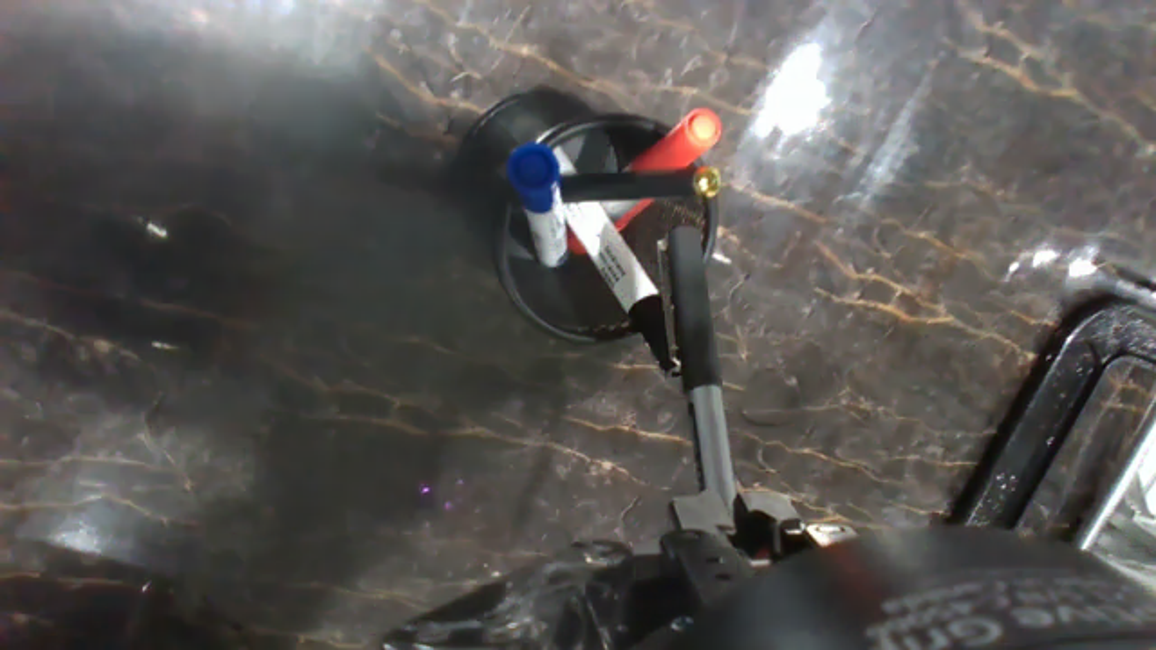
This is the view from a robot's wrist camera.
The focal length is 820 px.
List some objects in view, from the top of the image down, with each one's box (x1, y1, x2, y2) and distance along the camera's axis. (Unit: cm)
black mesh pen holder: [459, 88, 717, 343]; 35.4 cm
red marker: [567, 108, 722, 255]; 26.8 cm
blue capped marker: [506, 143, 567, 267]; 25.6 cm
black plastic frame: [948, 302, 1156, 529]; 55.8 cm

